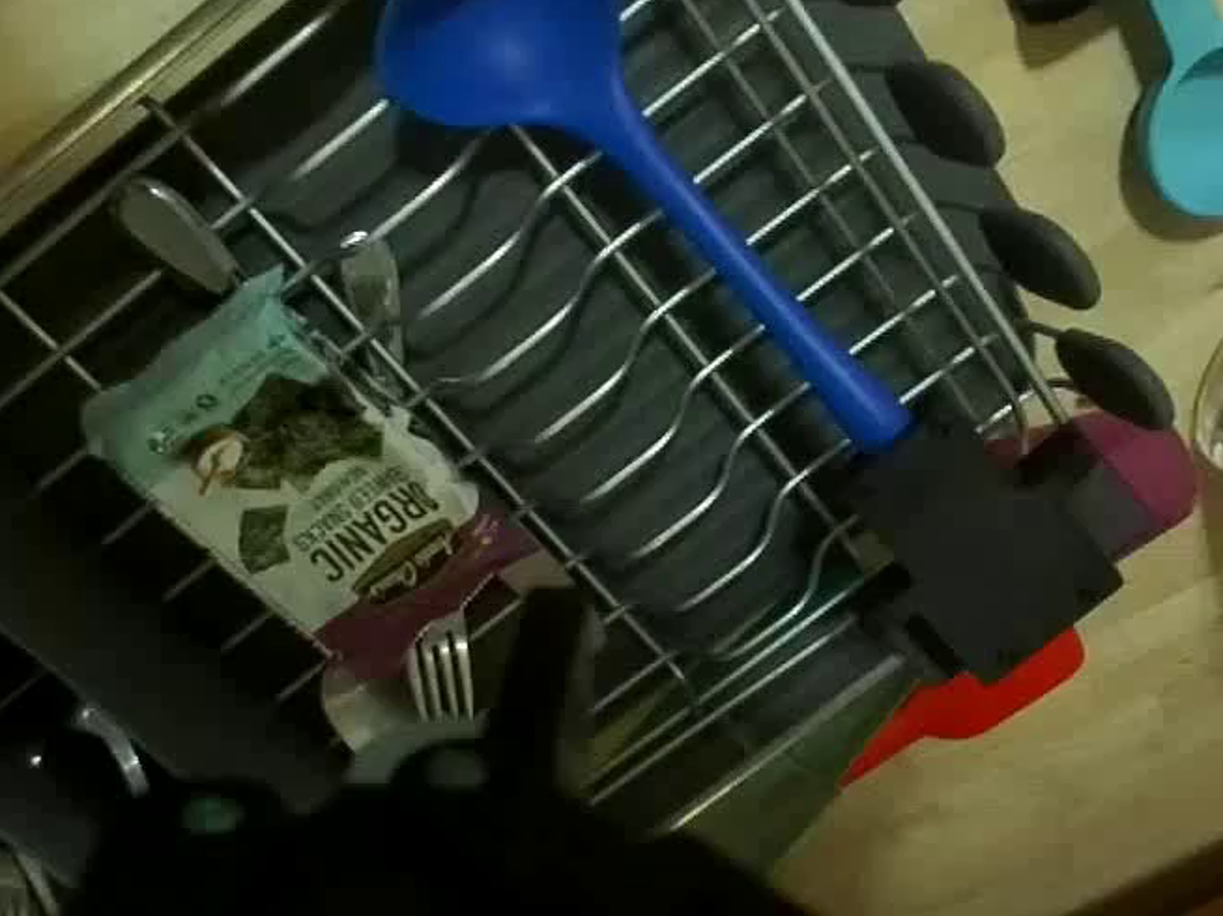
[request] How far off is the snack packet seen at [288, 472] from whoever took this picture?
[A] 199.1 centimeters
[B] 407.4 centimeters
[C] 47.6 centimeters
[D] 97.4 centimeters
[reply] C
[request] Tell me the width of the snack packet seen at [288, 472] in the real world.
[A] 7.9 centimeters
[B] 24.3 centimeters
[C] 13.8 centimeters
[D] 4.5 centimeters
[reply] A
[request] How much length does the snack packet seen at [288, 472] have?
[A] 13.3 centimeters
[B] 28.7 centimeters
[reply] A
